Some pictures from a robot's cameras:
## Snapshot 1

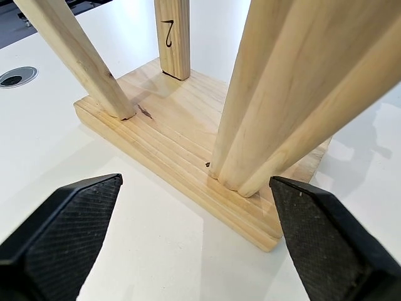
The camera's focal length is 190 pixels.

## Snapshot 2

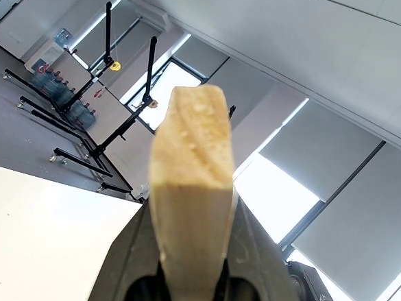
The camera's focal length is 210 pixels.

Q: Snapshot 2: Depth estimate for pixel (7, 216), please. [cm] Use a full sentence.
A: The distance from the camera to pixel (7, 216) is 31.9 cm.
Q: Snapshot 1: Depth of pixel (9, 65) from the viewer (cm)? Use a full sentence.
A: Seen from the camera, pixel (9, 65) lies at a depth of 30.5 cm.
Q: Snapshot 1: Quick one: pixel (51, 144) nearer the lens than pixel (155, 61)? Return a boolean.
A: True
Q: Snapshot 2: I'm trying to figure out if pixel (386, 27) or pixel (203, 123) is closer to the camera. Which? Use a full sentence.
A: Between pixel (386, 27) and pixel (203, 123), the lens is nearest to pixel (203, 123).
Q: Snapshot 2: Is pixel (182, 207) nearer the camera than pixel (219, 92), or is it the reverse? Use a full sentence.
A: Of pixel (182, 207) and pixel (219, 92), the camera is closer to pixel (182, 207).
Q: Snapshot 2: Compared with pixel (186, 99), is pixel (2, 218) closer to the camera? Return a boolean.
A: False
